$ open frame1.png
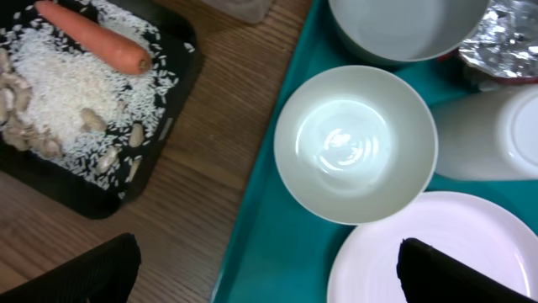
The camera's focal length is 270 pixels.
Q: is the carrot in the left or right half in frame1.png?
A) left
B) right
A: A)
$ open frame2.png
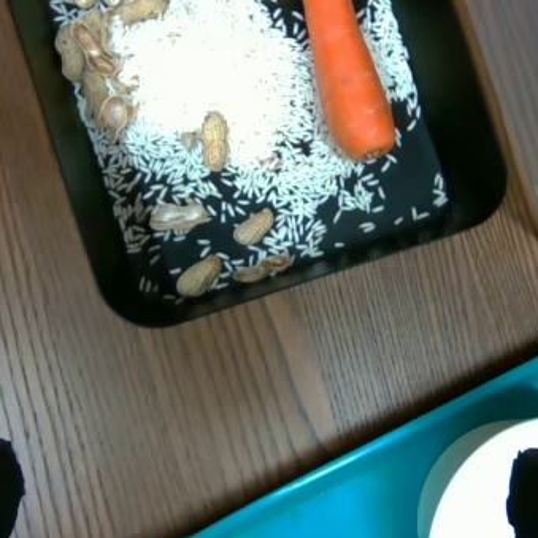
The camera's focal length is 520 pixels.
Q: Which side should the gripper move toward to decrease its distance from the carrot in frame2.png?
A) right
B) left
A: A)
